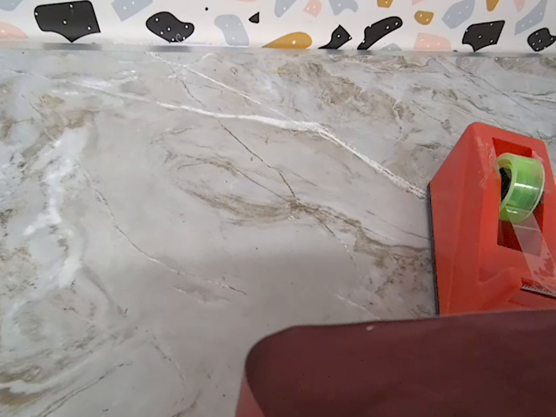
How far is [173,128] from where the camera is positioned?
1.236ft

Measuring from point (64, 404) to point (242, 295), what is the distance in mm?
121

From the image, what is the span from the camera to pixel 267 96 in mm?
439

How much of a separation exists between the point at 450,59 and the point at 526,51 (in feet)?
0.58

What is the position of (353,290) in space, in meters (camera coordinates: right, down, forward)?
(0.051, 0.055, 0.308)

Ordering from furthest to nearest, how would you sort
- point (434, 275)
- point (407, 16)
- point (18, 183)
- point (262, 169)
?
point (407, 16)
point (262, 169)
point (434, 275)
point (18, 183)

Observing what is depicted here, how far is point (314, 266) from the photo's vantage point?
315 mm

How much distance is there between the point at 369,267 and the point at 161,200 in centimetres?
15.9

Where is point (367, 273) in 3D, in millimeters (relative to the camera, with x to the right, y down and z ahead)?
(63, 46, 322)

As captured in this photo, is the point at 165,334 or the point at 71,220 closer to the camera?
the point at 165,334

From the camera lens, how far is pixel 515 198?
0.994 ft

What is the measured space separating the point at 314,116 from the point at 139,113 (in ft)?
0.53

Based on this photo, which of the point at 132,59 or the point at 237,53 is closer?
the point at 132,59

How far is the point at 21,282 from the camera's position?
25.5 centimetres

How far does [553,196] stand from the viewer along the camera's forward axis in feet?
1.03

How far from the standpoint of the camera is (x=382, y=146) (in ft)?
1.40

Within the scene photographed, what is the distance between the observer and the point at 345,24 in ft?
1.82

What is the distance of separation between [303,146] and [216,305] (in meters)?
0.18

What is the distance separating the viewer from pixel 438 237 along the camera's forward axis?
1.126 feet

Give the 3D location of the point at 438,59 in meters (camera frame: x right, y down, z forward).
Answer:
(0.185, -0.158, 0.563)

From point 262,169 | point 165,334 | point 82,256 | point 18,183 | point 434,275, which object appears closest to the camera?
point 165,334

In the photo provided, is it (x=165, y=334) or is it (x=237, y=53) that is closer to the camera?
(x=165, y=334)

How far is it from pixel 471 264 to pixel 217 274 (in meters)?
0.16
